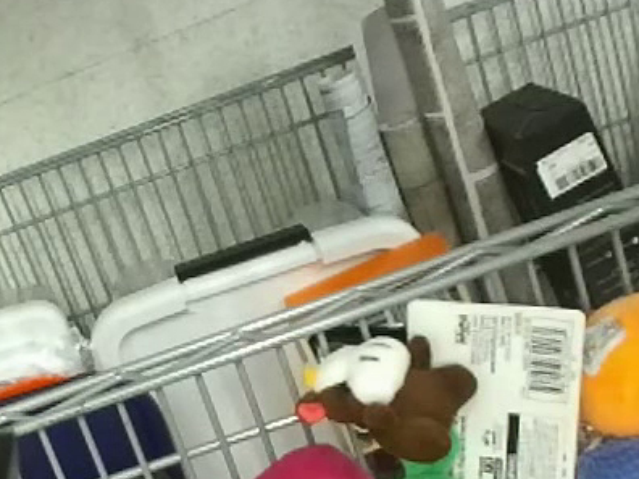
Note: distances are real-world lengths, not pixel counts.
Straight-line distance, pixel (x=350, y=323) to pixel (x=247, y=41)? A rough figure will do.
Roughly 72cm.
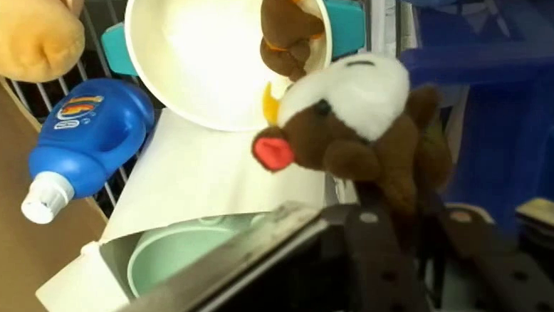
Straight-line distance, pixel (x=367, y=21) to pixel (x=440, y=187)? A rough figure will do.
Roughly 19cm.
